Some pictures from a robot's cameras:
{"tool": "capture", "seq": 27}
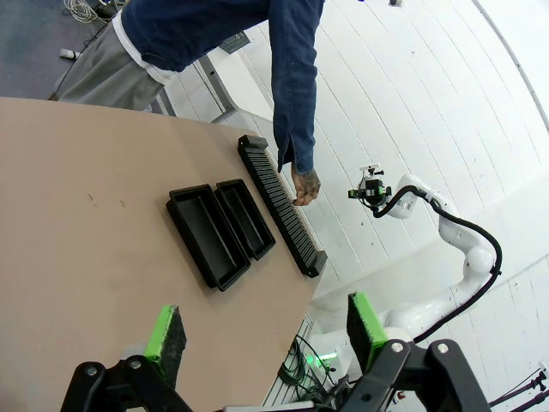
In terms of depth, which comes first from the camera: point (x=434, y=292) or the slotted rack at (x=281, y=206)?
The slotted rack at (x=281, y=206).
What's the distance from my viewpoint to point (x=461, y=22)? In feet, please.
5.0 ft.
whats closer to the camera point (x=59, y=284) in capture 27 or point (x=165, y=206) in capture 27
Point (x=59, y=284) in capture 27.
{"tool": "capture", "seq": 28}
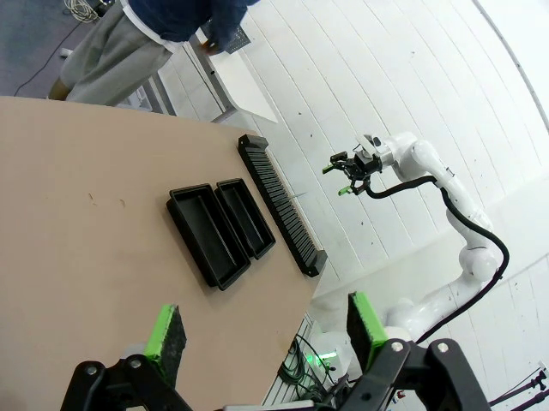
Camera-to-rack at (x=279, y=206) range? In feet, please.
3.1 ft.
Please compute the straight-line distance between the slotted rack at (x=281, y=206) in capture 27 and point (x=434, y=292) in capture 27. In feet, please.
4.9 ft.
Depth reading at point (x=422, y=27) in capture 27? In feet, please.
5.3 ft.
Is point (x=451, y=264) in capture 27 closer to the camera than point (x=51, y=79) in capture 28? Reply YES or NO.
NO.
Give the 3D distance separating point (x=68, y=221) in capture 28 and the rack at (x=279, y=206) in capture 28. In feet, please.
2.2 ft.
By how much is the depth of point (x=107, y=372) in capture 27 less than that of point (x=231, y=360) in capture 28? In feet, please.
1.3 ft.
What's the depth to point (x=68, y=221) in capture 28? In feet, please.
1.1 ft.
